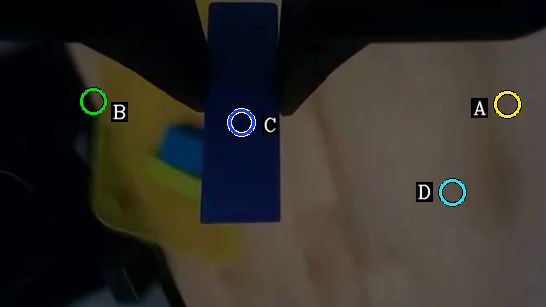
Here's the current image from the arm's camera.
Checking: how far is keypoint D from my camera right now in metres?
0.247
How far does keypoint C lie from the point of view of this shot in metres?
0.084
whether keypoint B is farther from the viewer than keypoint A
Yes.
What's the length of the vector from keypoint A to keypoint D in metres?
0.079
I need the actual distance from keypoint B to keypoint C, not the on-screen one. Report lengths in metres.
0.253
